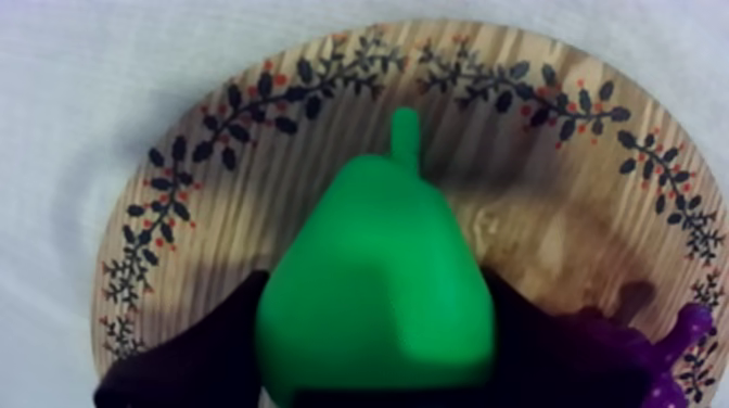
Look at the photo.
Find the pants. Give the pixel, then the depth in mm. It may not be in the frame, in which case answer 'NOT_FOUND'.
NOT_FOUND
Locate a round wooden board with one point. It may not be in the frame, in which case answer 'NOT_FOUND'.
[216, 217]
